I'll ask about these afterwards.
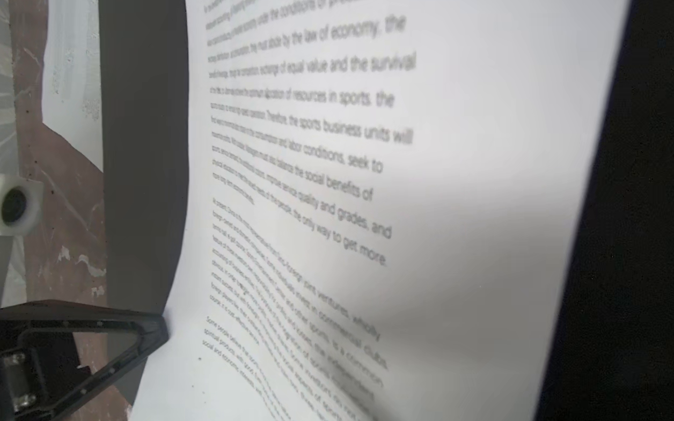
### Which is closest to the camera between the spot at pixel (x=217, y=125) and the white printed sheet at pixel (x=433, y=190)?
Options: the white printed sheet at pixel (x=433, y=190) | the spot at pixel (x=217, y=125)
the white printed sheet at pixel (x=433, y=190)

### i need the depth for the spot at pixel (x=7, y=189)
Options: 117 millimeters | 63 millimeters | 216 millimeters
216 millimeters

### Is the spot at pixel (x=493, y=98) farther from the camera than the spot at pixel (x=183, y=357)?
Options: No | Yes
No

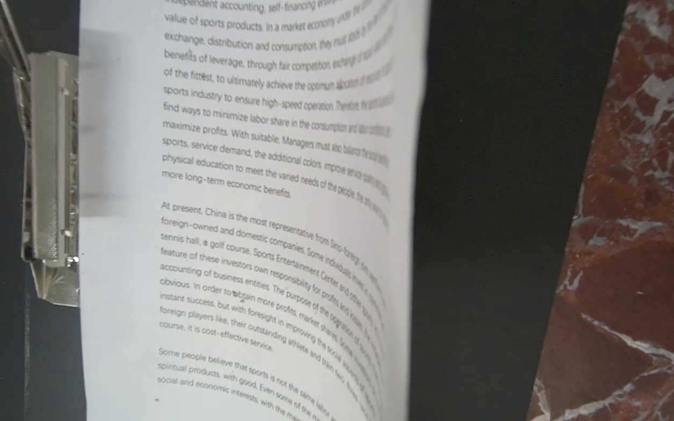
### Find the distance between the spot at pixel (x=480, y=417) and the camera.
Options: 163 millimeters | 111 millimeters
163 millimeters

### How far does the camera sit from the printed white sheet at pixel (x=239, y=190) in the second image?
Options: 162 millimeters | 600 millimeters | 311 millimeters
162 millimeters

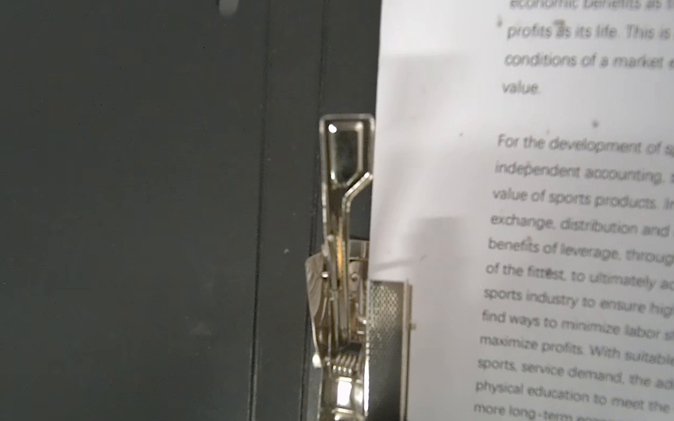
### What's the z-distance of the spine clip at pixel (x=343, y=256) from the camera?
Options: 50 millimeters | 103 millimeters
103 millimeters

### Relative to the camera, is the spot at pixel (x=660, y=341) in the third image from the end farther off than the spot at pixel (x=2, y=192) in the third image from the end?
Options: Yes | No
No

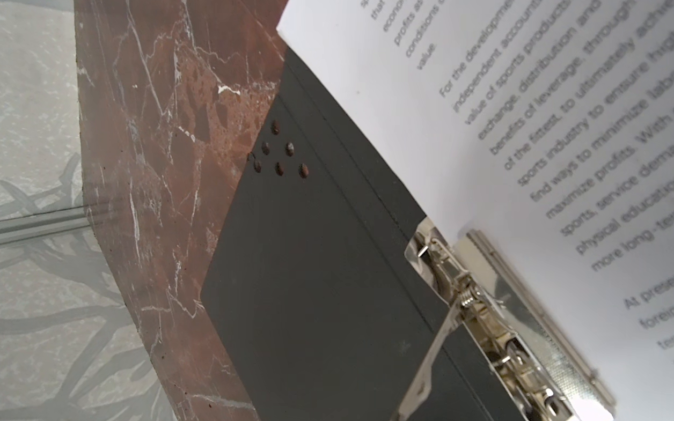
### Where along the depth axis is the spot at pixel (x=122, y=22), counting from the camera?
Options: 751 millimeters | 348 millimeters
348 millimeters

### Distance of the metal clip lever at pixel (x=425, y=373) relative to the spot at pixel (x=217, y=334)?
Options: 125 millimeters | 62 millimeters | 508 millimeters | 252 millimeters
252 millimeters

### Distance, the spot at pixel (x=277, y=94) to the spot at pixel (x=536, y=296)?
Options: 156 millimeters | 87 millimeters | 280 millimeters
156 millimeters

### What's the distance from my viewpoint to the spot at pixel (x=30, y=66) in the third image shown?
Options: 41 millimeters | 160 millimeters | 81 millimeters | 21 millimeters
160 millimeters

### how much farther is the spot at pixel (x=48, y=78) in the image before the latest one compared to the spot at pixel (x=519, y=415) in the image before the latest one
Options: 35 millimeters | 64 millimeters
64 millimeters

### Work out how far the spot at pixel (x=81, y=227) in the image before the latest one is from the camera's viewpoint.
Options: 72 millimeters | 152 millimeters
152 millimeters

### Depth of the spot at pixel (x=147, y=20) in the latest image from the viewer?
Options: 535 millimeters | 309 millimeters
309 millimeters

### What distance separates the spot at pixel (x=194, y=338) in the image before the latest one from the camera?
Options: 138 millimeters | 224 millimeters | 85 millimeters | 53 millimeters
138 millimeters

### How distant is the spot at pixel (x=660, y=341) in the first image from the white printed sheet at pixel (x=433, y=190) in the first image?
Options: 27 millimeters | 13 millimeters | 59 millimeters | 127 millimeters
59 millimeters

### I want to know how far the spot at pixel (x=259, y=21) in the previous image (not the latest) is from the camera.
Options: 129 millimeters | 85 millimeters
129 millimeters

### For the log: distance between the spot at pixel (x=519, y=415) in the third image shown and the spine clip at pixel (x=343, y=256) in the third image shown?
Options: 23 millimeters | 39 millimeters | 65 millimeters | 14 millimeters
65 millimeters

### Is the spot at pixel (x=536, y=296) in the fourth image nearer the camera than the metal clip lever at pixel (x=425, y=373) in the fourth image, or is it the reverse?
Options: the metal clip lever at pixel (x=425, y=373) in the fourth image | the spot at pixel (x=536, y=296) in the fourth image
the spot at pixel (x=536, y=296) in the fourth image

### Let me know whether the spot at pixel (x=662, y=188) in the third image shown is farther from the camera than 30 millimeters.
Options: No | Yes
Yes

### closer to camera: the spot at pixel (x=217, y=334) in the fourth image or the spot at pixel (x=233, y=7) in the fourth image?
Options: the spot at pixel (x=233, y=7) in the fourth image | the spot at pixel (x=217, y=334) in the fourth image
the spot at pixel (x=233, y=7) in the fourth image

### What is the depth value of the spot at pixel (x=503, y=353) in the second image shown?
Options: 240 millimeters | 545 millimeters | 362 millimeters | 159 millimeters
159 millimeters

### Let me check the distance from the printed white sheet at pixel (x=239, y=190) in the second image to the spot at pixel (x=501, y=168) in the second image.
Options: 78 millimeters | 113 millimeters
113 millimeters

